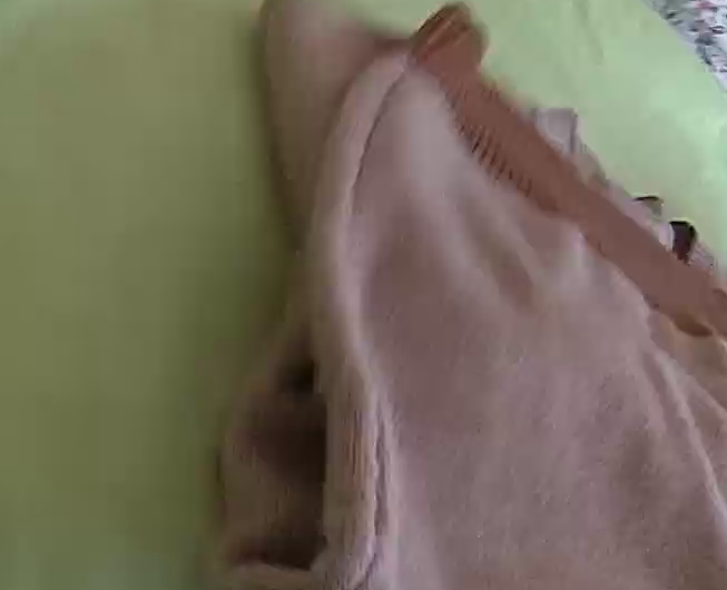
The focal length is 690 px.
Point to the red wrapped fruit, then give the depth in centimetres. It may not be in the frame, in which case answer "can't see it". can't see it
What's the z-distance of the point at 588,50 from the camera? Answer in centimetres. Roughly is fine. It's 48 cm away.
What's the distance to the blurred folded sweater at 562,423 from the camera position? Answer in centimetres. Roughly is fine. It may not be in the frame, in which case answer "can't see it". About 20 cm.
